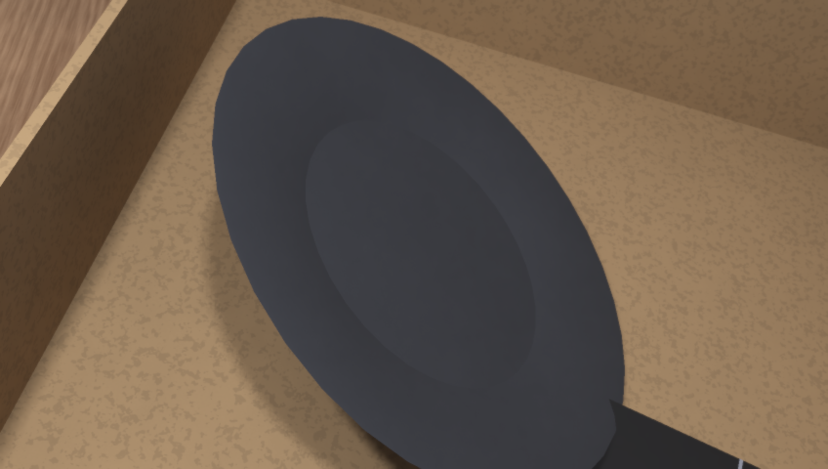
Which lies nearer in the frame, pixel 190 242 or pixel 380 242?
pixel 380 242

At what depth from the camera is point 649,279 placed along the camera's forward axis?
0.51 meters

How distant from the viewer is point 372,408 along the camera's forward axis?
34.1 cm

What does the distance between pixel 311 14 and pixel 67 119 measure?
0.27 m

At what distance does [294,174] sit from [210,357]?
3.71 inches

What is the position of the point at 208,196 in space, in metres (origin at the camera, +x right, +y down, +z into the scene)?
(-0.102, -0.019, 0.482)

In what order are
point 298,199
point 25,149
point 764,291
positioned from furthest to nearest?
point 764,291 → point 298,199 → point 25,149

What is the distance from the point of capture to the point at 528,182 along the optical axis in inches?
19.68

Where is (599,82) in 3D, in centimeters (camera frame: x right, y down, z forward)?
(11.7, -9.6, 61.3)

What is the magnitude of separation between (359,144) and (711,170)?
0.25 metres

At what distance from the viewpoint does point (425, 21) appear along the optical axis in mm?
605

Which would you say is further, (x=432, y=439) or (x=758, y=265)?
(x=758, y=265)

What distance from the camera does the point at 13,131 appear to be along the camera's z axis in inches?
19.13

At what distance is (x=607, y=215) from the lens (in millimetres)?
536

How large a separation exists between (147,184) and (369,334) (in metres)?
0.17

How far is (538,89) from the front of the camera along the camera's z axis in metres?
0.59

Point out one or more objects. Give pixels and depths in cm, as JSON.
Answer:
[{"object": "plate", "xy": [416, 251], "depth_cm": 42.0}]

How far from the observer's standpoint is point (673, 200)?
556 mm
